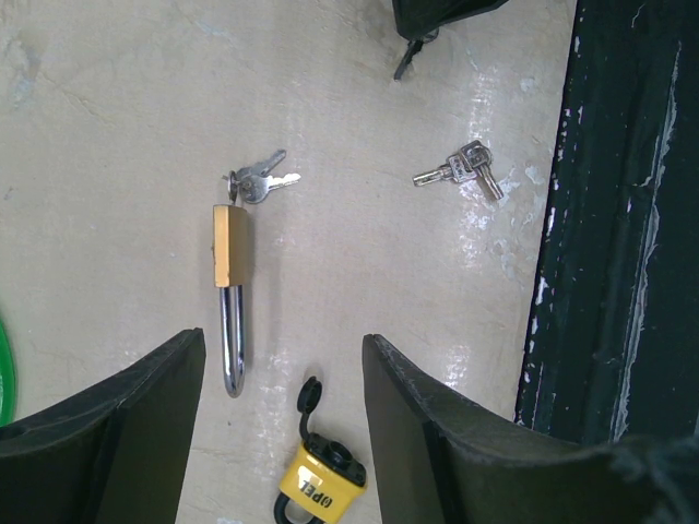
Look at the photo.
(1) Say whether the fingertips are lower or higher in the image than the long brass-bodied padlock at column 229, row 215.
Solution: Lower
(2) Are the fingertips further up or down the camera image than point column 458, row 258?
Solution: Down
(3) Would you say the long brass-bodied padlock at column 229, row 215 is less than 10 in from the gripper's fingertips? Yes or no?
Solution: Yes
